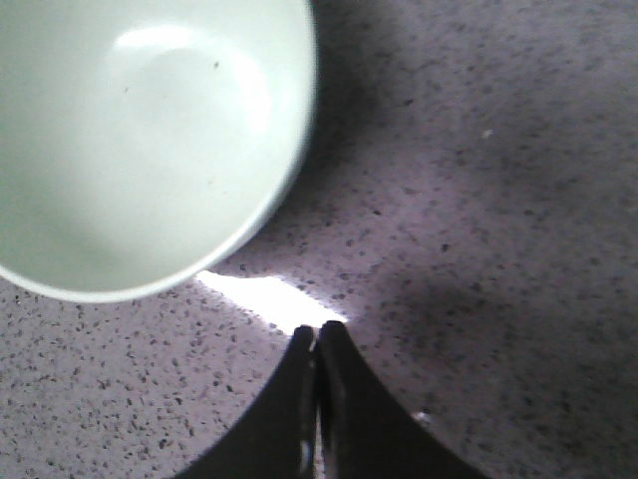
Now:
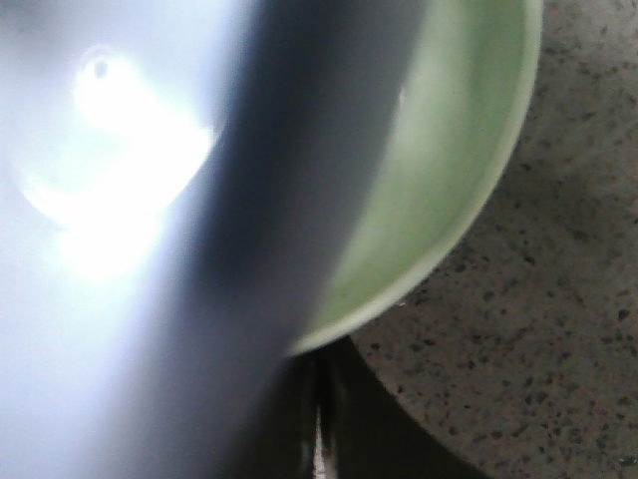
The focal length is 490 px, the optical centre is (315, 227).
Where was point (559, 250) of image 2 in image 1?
[395, 204]
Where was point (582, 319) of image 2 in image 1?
[413, 254]
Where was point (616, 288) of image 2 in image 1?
[436, 229]
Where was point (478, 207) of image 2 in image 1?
[291, 166]
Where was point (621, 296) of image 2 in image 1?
[439, 234]
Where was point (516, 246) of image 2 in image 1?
[365, 203]
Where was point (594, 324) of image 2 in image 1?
[422, 257]
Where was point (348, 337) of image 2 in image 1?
on the gripper
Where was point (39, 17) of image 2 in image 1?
out of view
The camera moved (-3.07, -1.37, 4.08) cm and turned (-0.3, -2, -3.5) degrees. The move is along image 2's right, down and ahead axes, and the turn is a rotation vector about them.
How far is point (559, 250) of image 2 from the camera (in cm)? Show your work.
Match in image 1: (395, 204)
Lens distortion: small
Corrected for the turn = (395, 204) rotated by (0.3, 2, 3.5) degrees = (414, 207)
Parallax in x = 414 − 559 = -145 px
Pixels from centre = 414 − 315 = 99 px
Depth = (focal length × move right − pixels from centre × move ahead) ÷ parallax = (490 × (-3.07) − 99 × 4.08) ÷ (-145) = (-1504.3 − 403.92) ÷ (-145) = -1908.22 ÷ (-145) = 13.2 cm
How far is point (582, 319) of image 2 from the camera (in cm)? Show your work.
Match in image 1: (413, 254)
Lens distortion: small
Corrected for the turn = (413, 254) rotated by (0.3, 2, 3.5) degrees = (429, 258)
Parallax in x = 429 − 582 = -153 px
Pixels from centre = 429 − 315 = 114 px
Depth = (focal length × move right − pixels from centre × move ahead) ÷ parallax = (490 × (-3.07) − 114 × 4.08) ÷ (-153) = (-1504.3 − 465.12) ÷ (-153) = -1969.42 ÷ (-153) = 12.9 cm
